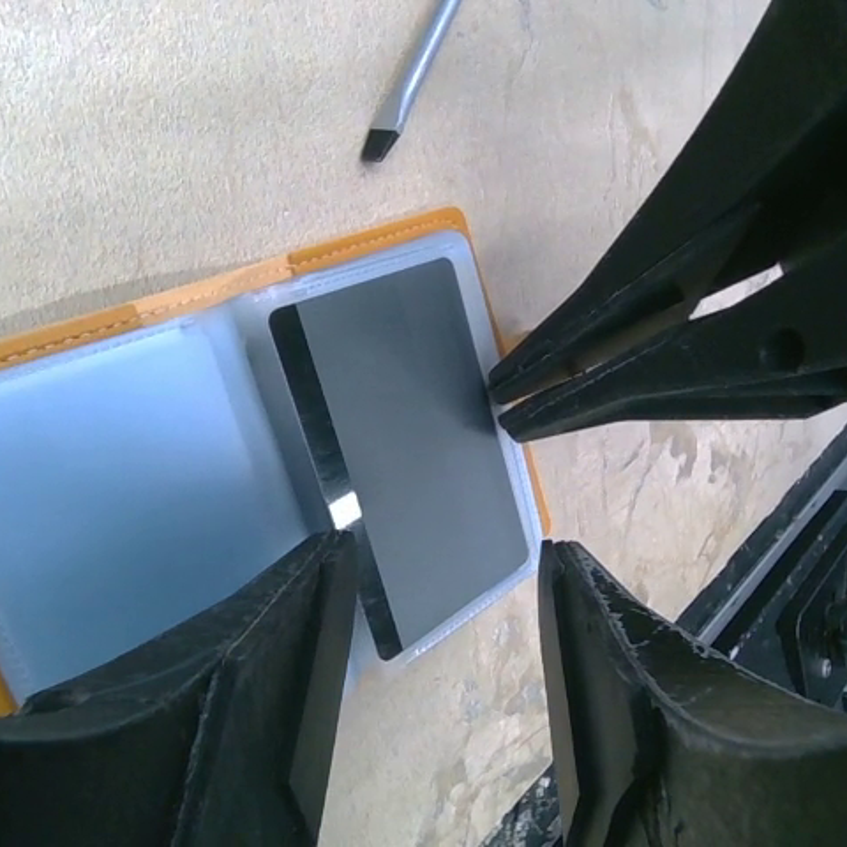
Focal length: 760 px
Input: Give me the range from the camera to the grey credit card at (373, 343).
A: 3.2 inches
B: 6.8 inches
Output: B
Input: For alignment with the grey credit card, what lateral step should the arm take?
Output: 0.7 inches to the left
